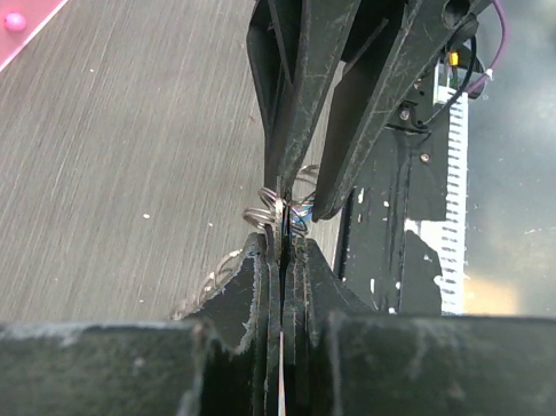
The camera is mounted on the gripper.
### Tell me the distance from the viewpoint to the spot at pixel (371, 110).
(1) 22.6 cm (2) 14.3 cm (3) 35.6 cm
(2) 14.3 cm

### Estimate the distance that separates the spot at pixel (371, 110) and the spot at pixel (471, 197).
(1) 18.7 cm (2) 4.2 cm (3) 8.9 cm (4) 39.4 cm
(4) 39.4 cm

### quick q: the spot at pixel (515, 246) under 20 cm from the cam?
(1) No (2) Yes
(1) No

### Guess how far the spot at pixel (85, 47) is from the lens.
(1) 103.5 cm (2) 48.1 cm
(2) 48.1 cm

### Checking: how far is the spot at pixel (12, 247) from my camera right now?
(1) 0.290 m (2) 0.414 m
(2) 0.414 m

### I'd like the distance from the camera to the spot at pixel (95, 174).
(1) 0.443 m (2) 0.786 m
(1) 0.443 m

